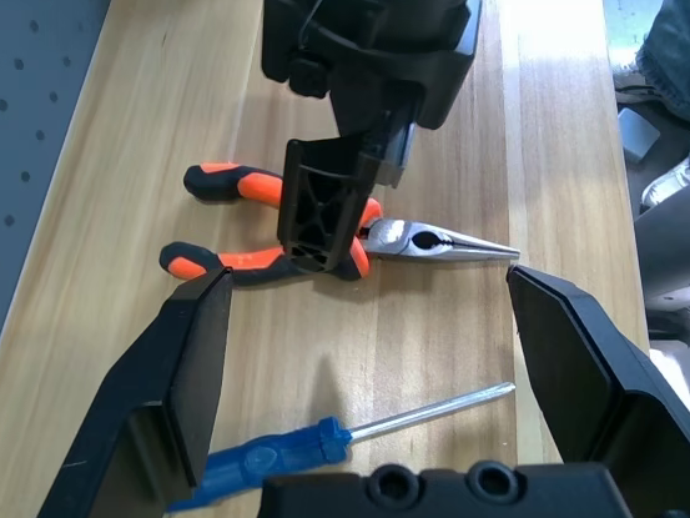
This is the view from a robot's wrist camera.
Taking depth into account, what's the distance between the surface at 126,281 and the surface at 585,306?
Around 8.4 inches.
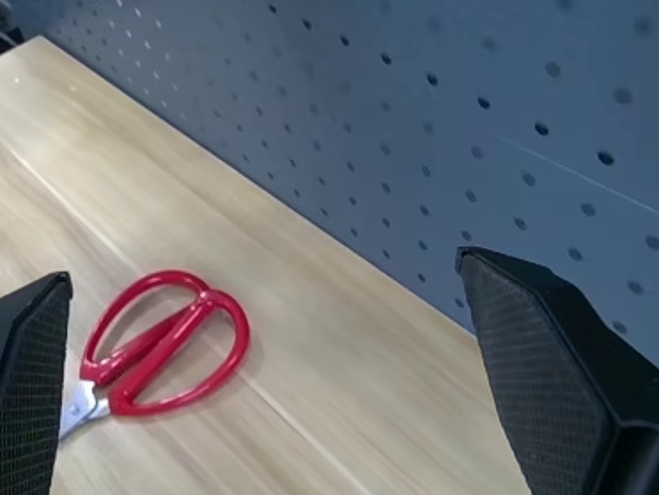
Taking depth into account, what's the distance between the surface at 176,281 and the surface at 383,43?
Around 6.8 inches.
